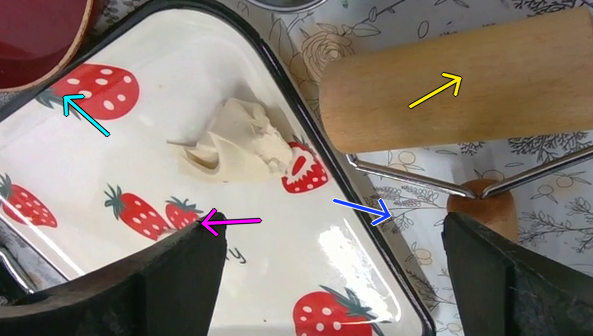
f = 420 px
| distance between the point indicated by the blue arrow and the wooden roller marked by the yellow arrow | 11.4 centimeters. |
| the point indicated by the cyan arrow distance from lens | 27.5 centimeters. |
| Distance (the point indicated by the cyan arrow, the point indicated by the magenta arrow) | 19.4 centimeters. |
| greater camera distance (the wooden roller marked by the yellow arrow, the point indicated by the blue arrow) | The point indicated by the blue arrow. |
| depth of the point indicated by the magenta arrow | 13.1 centimeters. |
